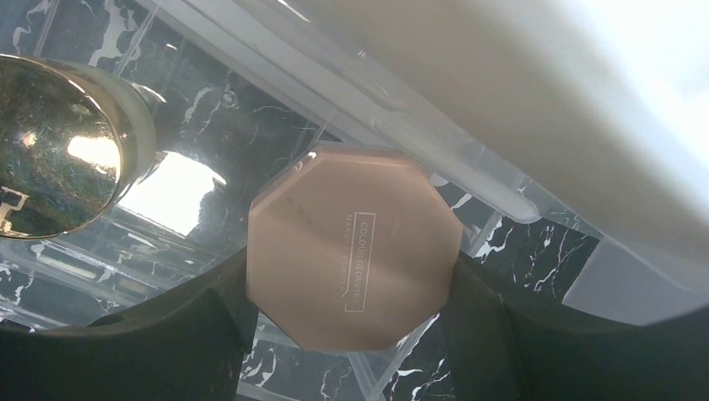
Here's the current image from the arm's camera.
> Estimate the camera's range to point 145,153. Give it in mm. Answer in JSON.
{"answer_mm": 150}
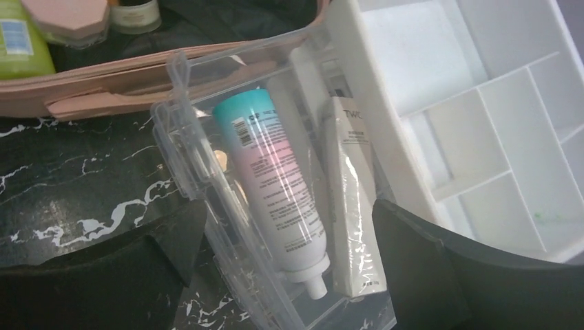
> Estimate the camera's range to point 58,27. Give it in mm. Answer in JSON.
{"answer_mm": 268}
